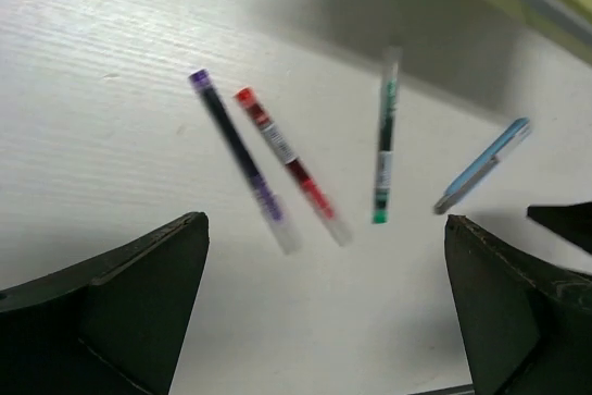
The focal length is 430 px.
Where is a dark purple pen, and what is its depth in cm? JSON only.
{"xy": [201, 82], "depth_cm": 26.6}
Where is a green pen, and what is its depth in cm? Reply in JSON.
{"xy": [392, 57], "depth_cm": 34.4}
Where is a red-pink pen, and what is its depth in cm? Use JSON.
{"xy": [244, 96], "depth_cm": 28.1}
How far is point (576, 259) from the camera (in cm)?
51.5
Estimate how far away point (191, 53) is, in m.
0.266
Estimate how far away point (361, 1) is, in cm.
32.3
